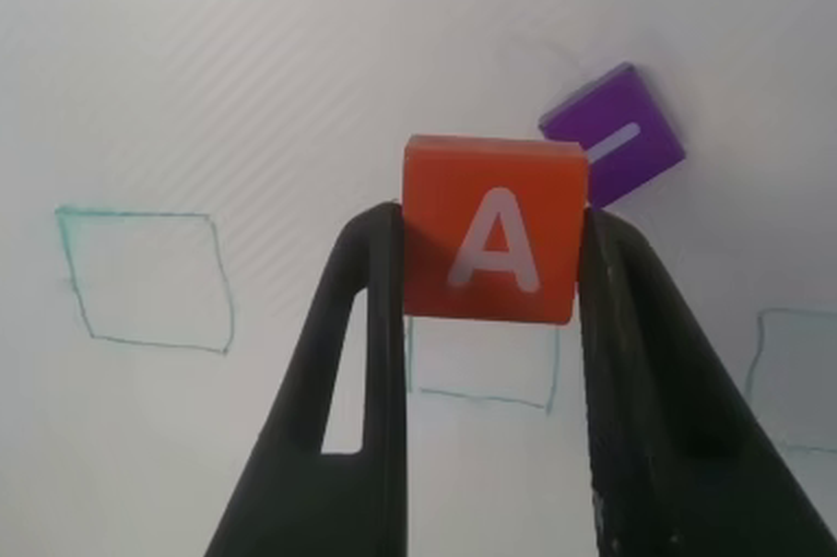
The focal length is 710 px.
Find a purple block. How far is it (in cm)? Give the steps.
Location: (610, 121)
Edges: (583, 92), (644, 183)
Size in pixels = sqrt((644 - 583)^2 + (183 - 92)^2) = 110 px
Actual size ≈ 3.0 cm
Distance = focal length * actual size / size in pixels = 710 * 3.0 / 110 = 19.4 cm
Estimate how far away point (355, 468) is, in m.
0.078
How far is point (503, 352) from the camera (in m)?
0.236
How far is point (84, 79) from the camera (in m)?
0.225
